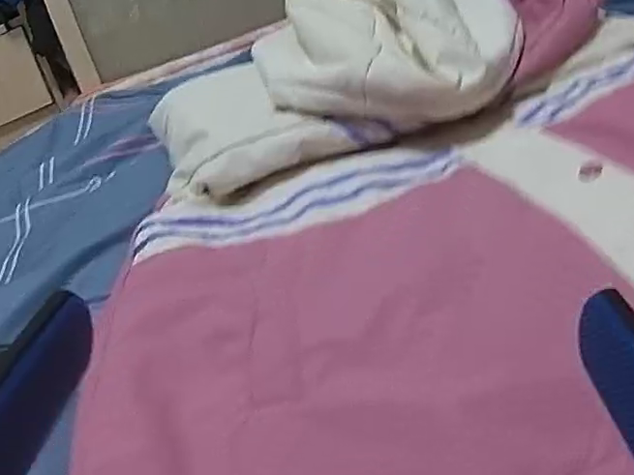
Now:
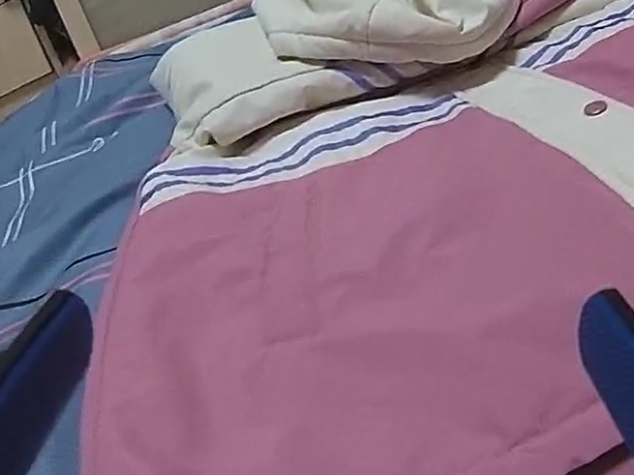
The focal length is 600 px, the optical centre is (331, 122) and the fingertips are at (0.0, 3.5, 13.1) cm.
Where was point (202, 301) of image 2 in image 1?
[190, 359]
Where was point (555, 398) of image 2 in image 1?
[532, 472]
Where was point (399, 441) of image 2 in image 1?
out of view
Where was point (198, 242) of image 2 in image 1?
[189, 297]
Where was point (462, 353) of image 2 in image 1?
[443, 424]
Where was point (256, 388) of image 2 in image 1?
[240, 451]
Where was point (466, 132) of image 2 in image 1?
[459, 192]
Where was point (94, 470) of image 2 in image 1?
out of view
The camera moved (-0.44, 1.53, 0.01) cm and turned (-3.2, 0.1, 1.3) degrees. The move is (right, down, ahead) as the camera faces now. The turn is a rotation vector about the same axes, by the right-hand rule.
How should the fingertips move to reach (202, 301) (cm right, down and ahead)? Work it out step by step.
Match in image 1: (190, 359)
Lens distortion: too large to triangulate
Depth ≈ 28.5 cm
Right of the camera ≈ -6.4 cm
Down from the camera ≈ 8.9 cm
Offset = (right, down, depth) - fingertips = (-6.4, 8.9, 28.5) - (0.0, 3.5, 13.1) = (-6.4, 5.4, 15.4) cm
If I closed now, would that point be between the fingertips? no
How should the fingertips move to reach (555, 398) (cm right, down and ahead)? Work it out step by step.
Match in image 1: (532, 472)
Lens distortion: too large to triangulate
Depth ≈ 18.5 cm
Right of the camera ≈ 7.9 cm
Down from the camera ≈ 9.8 cm
Offset = (right, down, depth) - fingertips = (7.9, 9.8, 18.5) - (0.0, 3.5, 13.1) = (7.9, 6.3, 5.4) cm
If I closed now, would that point be between the fingertips? no
